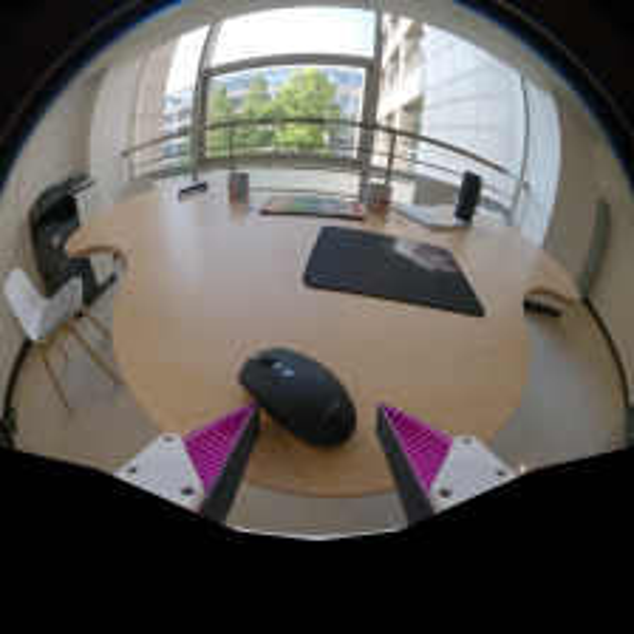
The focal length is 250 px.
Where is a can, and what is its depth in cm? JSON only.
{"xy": [239, 182], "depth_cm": 66.3}
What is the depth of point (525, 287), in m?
0.441
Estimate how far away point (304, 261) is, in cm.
40.1
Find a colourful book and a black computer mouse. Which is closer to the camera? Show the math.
Colourful book: pixel (301, 205), depth ≈ 64.8 cm
Black computer mouse: pixel (295, 392), depth ≈ 17.8 cm
Depths: 17.8 < 64.8
Answer: black computer mouse
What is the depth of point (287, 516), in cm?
64.4
